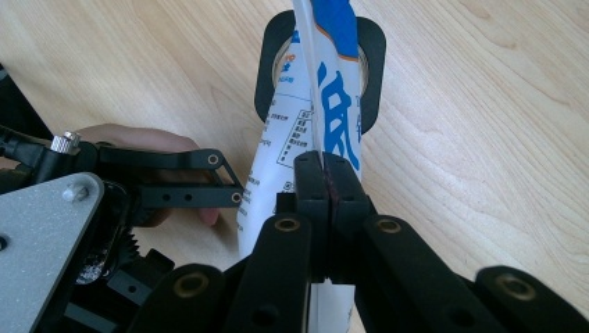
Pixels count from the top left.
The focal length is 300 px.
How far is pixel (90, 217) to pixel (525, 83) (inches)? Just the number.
12.4
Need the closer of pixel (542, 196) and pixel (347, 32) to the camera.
pixel (347, 32)
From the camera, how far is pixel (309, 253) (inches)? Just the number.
2.5
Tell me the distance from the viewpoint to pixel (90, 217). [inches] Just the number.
4.2
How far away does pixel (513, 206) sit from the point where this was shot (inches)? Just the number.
9.7
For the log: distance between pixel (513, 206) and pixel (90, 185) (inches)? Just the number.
11.4
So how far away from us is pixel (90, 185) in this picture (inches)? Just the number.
4.2
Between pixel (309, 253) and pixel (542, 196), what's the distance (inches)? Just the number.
10.7
